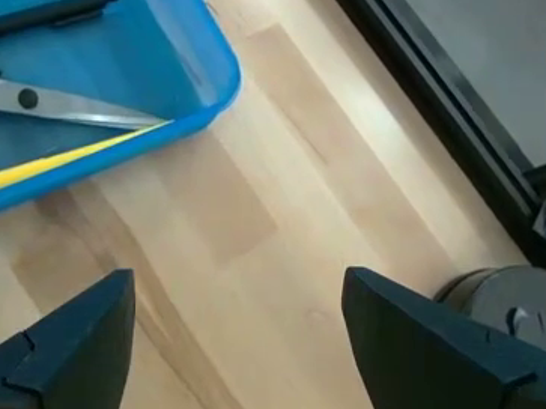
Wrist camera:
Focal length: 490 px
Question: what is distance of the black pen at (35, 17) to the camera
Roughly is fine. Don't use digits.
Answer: Twenty-five centimetres.

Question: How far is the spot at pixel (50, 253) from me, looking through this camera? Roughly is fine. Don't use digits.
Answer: Twenty-three centimetres.

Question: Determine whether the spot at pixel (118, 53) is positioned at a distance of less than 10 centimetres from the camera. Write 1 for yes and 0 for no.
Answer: 0

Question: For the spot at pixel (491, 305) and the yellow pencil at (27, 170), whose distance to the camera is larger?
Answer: The spot at pixel (491, 305).

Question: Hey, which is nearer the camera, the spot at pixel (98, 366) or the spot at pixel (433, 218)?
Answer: The spot at pixel (98, 366).

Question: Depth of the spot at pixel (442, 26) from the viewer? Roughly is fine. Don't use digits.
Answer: One hundred eighty-six centimetres.

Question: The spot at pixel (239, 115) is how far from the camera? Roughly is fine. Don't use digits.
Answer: Thirty centimetres.

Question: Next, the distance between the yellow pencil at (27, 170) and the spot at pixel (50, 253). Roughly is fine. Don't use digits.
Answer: Four centimetres.

